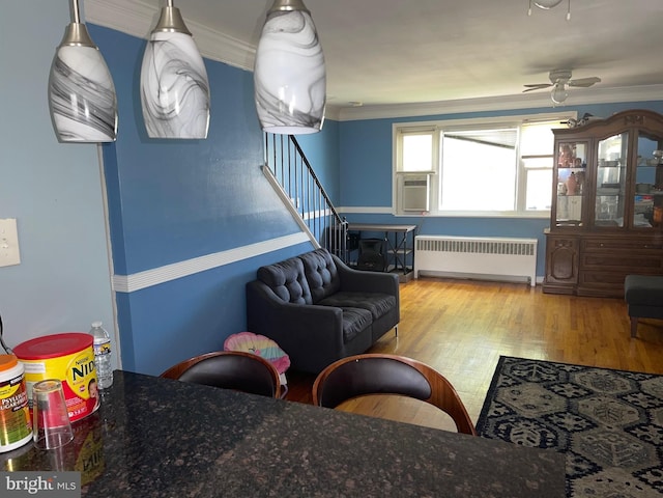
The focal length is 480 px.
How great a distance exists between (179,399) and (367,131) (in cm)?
638

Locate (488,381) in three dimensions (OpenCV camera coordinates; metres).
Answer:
(1.13, 0.95, 3.47)

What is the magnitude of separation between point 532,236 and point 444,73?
2913mm

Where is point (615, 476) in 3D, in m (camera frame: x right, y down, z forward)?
(1.37, 1.10, 2.33)

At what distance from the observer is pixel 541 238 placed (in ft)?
21.2

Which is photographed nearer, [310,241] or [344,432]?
[344,432]

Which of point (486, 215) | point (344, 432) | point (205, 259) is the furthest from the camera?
point (486, 215)

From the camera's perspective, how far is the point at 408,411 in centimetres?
304

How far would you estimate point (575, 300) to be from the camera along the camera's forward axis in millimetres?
5594

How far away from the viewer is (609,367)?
366 centimetres

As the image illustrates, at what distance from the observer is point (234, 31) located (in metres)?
3.30

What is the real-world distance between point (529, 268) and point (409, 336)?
2778 millimetres

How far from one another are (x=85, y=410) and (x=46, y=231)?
82 cm

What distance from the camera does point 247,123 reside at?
3754mm

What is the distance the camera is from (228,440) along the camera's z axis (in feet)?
3.66

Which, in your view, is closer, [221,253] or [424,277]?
[221,253]

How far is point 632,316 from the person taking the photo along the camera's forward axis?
4281mm

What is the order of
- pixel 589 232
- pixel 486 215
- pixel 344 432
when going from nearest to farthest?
1. pixel 344 432
2. pixel 589 232
3. pixel 486 215

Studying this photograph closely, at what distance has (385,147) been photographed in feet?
23.5

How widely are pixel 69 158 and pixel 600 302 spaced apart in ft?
18.2

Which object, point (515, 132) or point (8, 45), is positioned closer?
point (8, 45)

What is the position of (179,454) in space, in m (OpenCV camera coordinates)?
(-0.33, 0.45, 1.06)

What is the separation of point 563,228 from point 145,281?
16.2 ft
